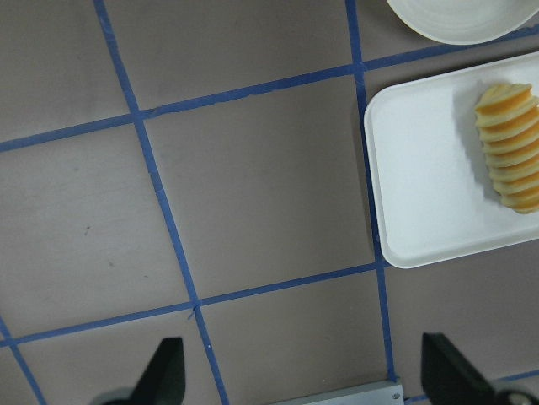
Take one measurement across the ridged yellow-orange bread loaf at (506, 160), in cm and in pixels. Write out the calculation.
Physical size ≈ 13.6 cm
Edges: (506, 84), (506, 206)
Apparent size = 206 − 84 = 122 px
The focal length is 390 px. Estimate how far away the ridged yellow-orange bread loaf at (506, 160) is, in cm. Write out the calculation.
Distance from the camera = focal length × physical size / apparent size = 390 × 13.6 / 122 = 43.5 cm
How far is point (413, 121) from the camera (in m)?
0.43
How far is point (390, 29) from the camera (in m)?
0.40
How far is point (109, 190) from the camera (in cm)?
44.0
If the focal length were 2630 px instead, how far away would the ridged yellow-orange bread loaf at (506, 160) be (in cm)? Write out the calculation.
Distance from the camera = focal length × physical size / apparent size = 2630 × 13.6 / 122 = 293.2 cm
